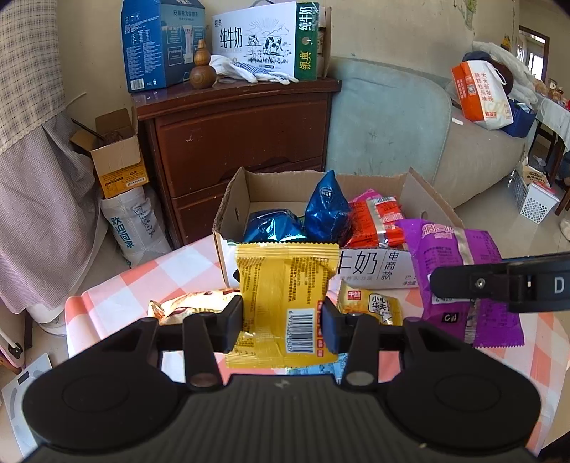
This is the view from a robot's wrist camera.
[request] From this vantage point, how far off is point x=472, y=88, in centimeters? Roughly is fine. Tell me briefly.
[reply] The z-distance from the camera to point x=472, y=88 is 90 cm.
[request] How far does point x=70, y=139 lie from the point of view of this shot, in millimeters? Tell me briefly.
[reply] Measured from the camera, point x=70, y=139 is 446 mm away.
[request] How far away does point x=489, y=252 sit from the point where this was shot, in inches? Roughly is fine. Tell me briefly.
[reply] Seen from the camera, point x=489, y=252 lies at a depth of 6 in.
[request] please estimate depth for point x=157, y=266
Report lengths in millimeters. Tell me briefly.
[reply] Point x=157, y=266 is at a depth of 339 mm.
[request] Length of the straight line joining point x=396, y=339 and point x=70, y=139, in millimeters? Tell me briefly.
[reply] Point x=396, y=339 and point x=70, y=139 sit about 706 mm from each other.
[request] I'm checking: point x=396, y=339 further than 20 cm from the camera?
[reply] No
